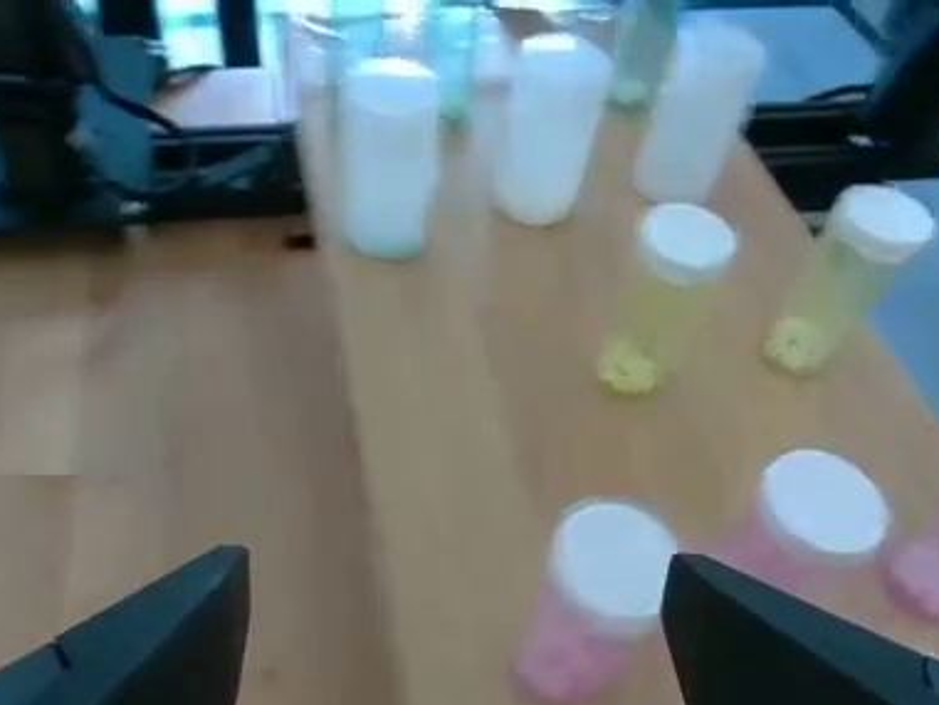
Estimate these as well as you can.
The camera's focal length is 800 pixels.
Question: Forward gap along the gripper's pointing direction between gripper tips and the medicine bottles at (591,597)? Answer in a sentence.
Answer: Moving straight along its axis, the tool tip reaches the level of the medicine bottles at (591,597) after 1.7 inches.

Question: Is the gripper pointing at the medicine bottles at (591,597) tightly enough, meaning within 0.8 inches? Return a boolean.
Answer: False

